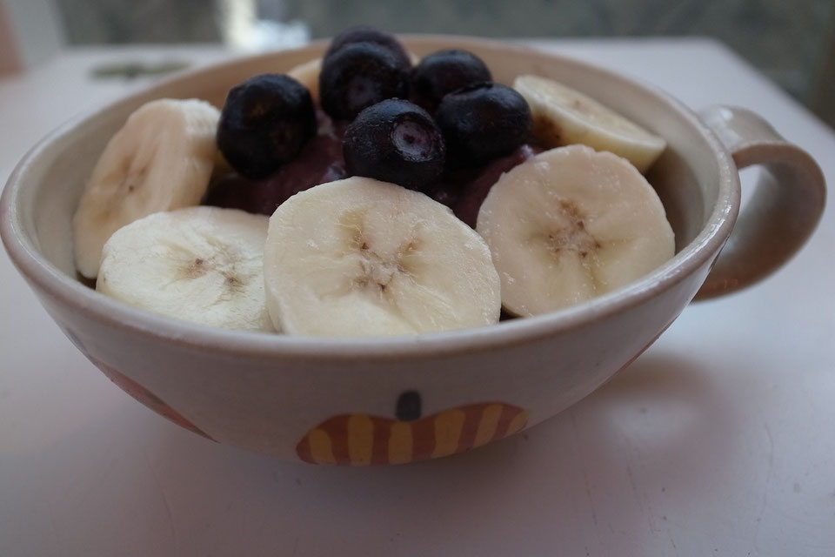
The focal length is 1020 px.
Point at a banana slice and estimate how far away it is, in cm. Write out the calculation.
Position in the image: (375, 264)
Edge pixels: (265, 250), (498, 281)
Size in pixels = √((498 - 265)² + (281 - 250)²) = 235 px
Actual size ≈ 3.2 cm
Distance from the camera = focal length × actual size / size in pixels = 1020 × 3.2 / 235 = 13.9 cm
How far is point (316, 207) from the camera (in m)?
0.140
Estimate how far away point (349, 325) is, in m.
0.130
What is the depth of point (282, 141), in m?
0.163
